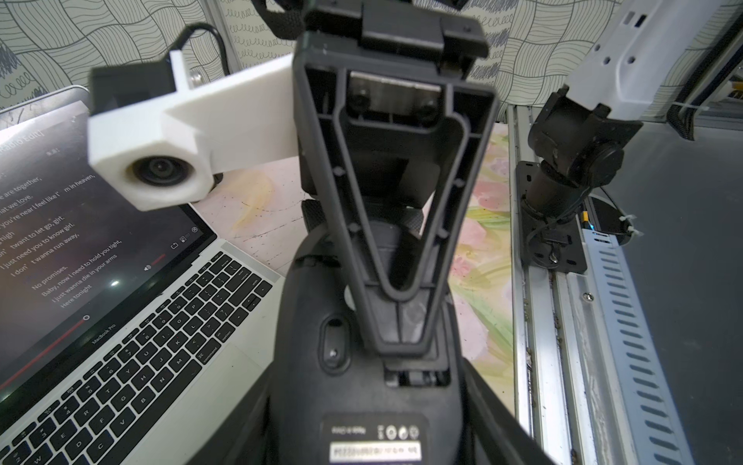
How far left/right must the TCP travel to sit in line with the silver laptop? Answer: left 26.5 centimetres
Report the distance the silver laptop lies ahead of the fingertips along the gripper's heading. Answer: 17.0 centimetres
